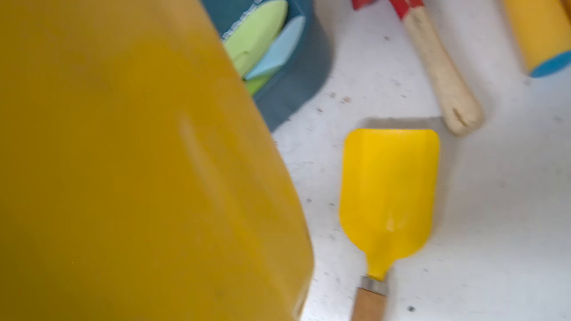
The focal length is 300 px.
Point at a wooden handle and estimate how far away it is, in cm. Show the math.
Pixel: (458, 105)
Edge pixels: (405, 14), (472, 131)
Size in the image = √((472 − 405)² + (131 − 14)²) = 135 px
Real size ≈ 9.1 cm
Distance = focal length × real size / size in the image = 300 × 9.1 / 135 = 20.2 cm
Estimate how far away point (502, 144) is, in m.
0.19
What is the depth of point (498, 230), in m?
0.19
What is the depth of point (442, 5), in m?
0.23
